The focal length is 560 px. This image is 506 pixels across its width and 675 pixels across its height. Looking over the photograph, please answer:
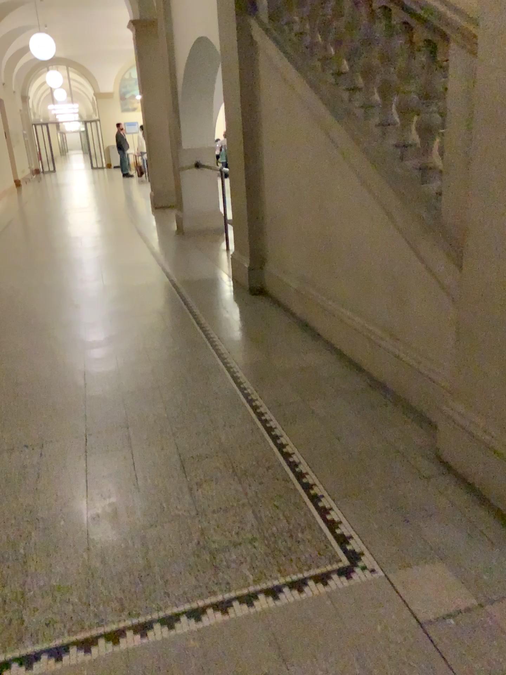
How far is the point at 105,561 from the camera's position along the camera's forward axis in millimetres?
1905

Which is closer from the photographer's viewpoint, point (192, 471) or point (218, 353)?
point (192, 471)

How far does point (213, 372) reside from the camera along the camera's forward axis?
11.1ft

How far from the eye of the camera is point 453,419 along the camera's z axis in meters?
2.25

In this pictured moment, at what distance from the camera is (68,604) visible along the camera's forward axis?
173 centimetres

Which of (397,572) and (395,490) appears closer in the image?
(397,572)

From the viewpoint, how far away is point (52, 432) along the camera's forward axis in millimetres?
2801

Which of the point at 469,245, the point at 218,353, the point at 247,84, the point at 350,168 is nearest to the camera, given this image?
the point at 469,245

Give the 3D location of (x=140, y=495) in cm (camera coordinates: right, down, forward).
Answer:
(-45, 67, 224)

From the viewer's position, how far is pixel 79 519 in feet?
6.99

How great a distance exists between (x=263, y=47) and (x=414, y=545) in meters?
3.58

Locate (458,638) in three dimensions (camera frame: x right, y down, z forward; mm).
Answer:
(568, 846, 1533)

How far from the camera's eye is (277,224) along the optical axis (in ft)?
14.5

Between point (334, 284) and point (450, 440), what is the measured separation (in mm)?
1435

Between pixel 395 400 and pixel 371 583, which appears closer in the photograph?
pixel 371 583

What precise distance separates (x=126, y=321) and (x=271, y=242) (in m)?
1.34

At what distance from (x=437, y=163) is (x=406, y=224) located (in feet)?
0.97

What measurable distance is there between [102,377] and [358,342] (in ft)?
5.12

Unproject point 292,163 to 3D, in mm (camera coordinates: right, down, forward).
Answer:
(282, -1155, 3869)

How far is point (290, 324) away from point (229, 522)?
2.23m

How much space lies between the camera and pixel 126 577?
1829mm

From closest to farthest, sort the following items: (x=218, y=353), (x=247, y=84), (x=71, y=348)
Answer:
(x=218, y=353), (x=71, y=348), (x=247, y=84)

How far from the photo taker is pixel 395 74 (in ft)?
8.94
